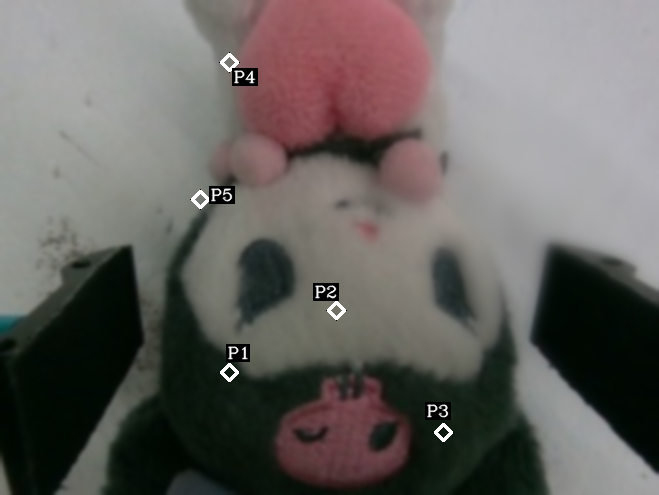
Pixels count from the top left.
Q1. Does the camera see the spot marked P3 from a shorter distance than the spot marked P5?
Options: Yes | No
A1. Yes

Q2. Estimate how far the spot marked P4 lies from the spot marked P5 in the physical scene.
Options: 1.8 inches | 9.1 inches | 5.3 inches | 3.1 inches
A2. 1.8 inches

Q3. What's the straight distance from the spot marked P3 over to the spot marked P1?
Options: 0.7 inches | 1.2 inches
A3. 1.2 inches

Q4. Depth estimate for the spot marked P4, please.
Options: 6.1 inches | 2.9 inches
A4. 2.9 inches

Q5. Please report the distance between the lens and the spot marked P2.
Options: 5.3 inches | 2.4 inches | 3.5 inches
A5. 2.4 inches

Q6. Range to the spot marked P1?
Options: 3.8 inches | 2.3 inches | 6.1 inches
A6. 2.3 inches

